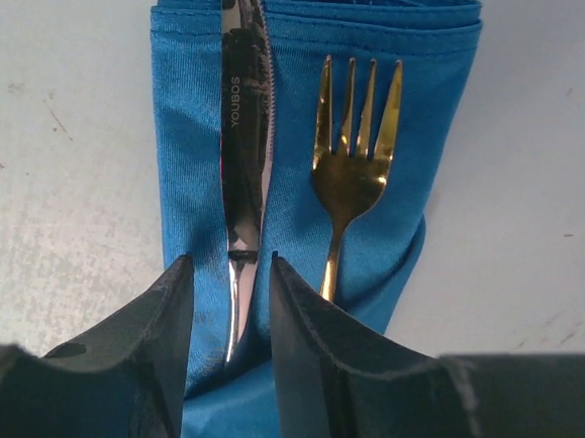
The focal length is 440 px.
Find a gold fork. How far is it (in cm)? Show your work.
Pixel: (349, 175)
Opposite edges: (312, 176), (386, 183)
Size in the image = √((386 − 312)² + (183 − 176)²) = 74 px
Real size ≈ 2.4 cm
Distance = focal length × real size / size in the image = 440 × 2.4 / 74 = 14.3 cm
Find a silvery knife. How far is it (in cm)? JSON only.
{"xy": [248, 64], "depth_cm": 11.7}
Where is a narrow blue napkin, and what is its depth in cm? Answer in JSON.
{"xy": [343, 15], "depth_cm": 12.0}
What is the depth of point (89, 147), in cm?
15.0
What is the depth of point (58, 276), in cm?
17.6
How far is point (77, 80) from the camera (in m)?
0.140
